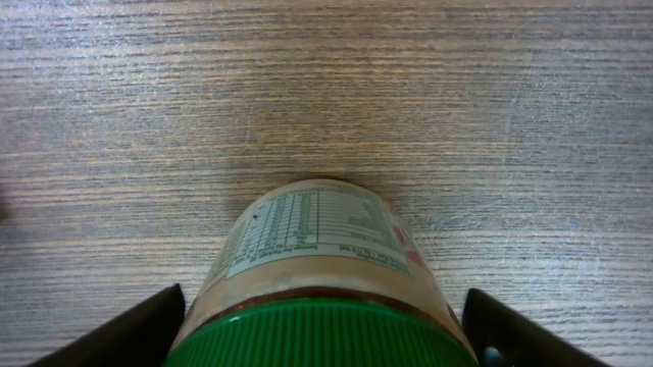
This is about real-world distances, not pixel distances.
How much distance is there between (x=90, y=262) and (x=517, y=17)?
16.7cm

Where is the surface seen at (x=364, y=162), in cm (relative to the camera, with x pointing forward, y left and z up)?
(11.1, -1.4, 0.7)

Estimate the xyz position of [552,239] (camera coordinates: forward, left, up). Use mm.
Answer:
(122, -85, -21)

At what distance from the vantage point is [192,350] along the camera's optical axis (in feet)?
0.20

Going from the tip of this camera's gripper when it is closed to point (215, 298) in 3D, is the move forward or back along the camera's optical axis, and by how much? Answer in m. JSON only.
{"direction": "back", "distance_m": 0.024}

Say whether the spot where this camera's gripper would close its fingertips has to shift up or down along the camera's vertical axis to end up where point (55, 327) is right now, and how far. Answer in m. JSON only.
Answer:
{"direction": "down", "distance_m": 0.025}

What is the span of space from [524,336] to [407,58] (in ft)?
0.26

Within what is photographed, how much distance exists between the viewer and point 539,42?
3.85 inches

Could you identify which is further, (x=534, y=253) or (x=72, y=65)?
(x=534, y=253)

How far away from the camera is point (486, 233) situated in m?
0.12

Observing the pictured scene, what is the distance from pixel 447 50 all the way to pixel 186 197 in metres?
0.10

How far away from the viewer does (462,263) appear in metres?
0.12

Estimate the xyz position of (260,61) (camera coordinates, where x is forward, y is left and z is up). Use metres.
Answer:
(0.099, 0.019, 0.036)

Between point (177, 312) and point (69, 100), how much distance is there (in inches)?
2.92

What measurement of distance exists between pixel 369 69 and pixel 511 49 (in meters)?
0.04

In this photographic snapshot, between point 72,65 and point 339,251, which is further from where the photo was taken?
point 72,65

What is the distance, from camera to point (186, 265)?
12.4 centimetres

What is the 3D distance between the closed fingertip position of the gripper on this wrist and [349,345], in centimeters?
4.0

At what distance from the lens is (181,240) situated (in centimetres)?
12.0

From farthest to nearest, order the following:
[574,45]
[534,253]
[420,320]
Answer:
[534,253] > [574,45] > [420,320]

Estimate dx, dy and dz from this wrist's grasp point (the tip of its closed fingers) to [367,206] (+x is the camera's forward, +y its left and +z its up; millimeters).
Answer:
(5, -14, 28)

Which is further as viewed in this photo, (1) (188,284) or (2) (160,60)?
(1) (188,284)

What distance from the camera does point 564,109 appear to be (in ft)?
0.34

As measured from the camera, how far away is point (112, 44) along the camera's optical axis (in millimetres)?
97

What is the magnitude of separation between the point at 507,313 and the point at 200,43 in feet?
0.35

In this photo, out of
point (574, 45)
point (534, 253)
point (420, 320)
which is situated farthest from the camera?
point (534, 253)

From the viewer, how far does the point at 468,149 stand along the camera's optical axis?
0.359 ft
